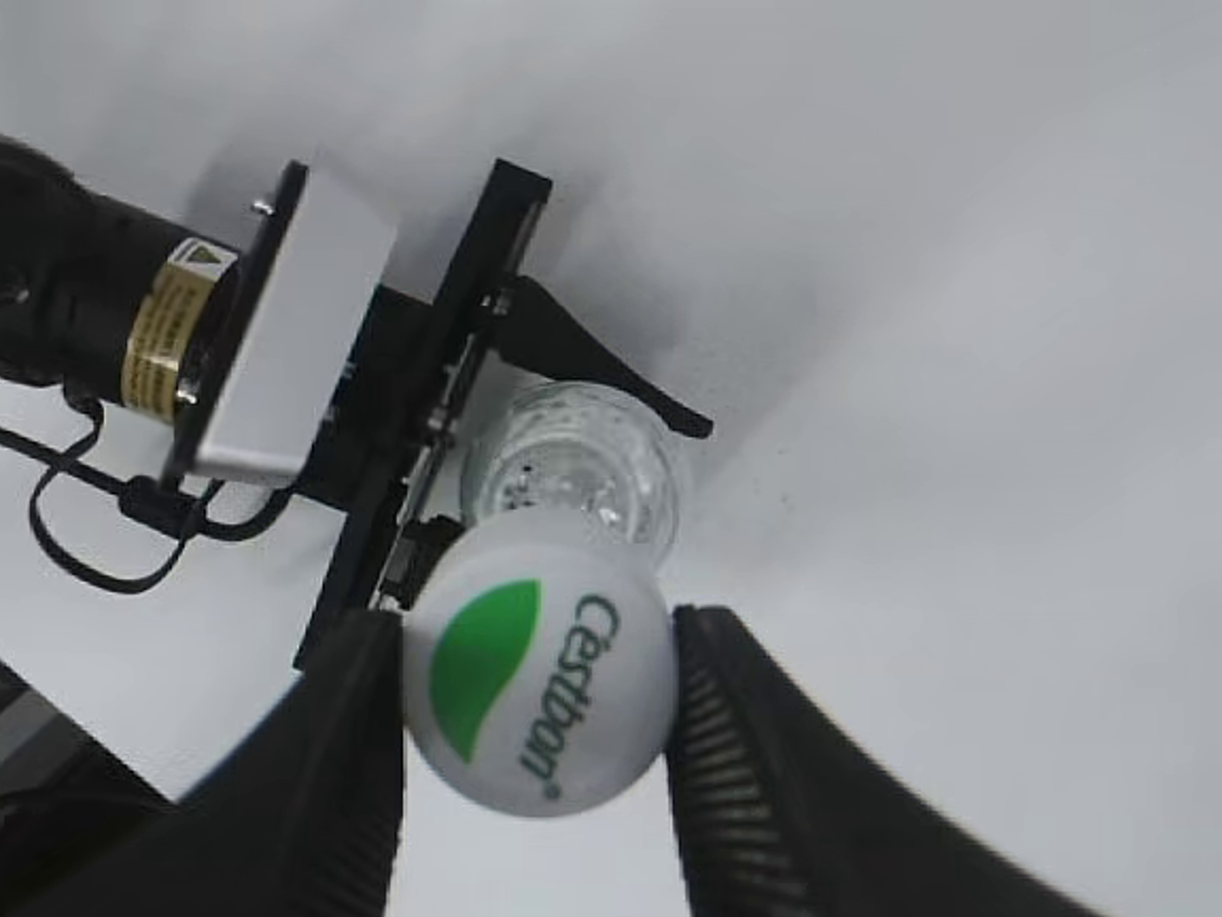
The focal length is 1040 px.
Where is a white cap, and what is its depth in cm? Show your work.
Location: (539, 688)
Edges: (539, 510), (539, 816)
Size in the image = 816 - 510 = 306 px
Real size ≈ 3.3 cm
Depth = focal length · real size / size in the image = 1040 · 3.3 / 306 = 11.2 cm
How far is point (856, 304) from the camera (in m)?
0.353
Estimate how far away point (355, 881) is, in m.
0.095
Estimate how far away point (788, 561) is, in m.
0.359
